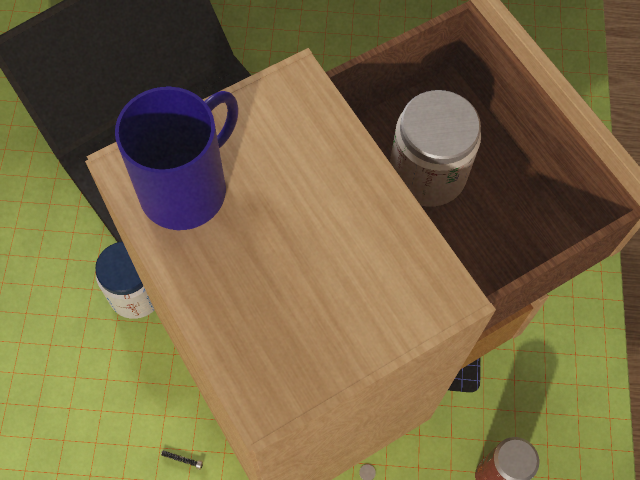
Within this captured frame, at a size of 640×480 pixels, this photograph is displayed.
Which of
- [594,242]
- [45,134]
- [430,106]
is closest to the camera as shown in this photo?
[594,242]

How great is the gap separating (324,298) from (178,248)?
0.456 feet

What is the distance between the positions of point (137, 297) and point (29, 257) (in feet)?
0.693

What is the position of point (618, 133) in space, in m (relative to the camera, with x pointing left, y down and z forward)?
(-0.803, -0.286, 2.391)

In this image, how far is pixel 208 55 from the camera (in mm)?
1377

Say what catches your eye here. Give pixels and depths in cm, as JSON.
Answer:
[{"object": "bolt", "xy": [183, 459], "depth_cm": 114.8}]

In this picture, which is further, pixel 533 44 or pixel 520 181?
pixel 520 181

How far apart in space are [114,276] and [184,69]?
383mm

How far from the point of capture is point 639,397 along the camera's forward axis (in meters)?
2.101

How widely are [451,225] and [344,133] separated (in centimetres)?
19.0

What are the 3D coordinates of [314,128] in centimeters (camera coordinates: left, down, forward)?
(0.5, -10.7, 85.0)

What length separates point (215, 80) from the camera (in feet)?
4.514

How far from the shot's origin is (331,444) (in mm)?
904

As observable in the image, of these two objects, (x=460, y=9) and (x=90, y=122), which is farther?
(x=90, y=122)

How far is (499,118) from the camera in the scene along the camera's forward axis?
1011 mm

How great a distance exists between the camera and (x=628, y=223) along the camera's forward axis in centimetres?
85.9

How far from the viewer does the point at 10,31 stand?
3.989ft

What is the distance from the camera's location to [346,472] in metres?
1.154
